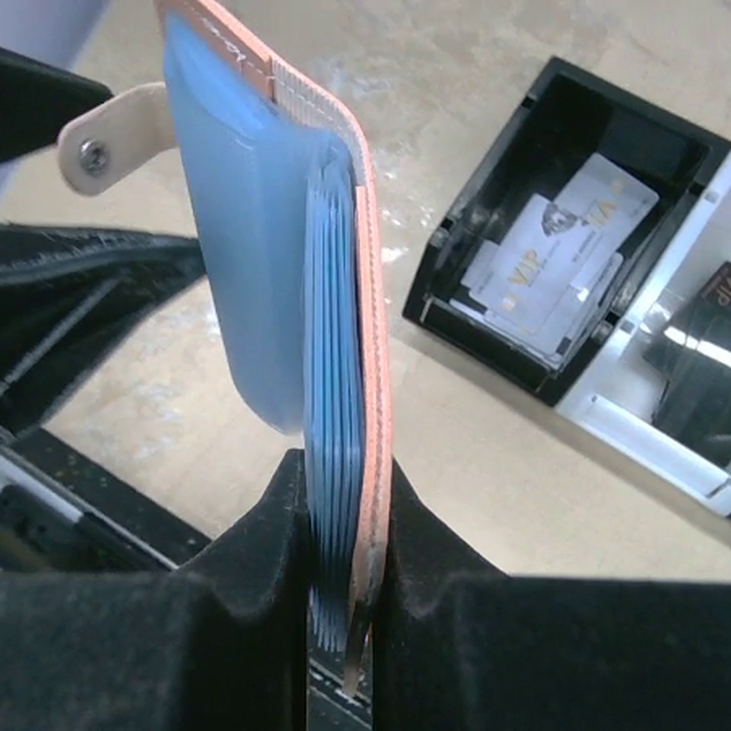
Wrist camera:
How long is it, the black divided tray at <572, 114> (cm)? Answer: 18.2 centimeters.
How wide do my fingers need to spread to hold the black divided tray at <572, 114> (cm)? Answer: 11.8 centimeters.
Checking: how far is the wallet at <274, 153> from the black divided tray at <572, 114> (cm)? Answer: 35.8 centimeters.
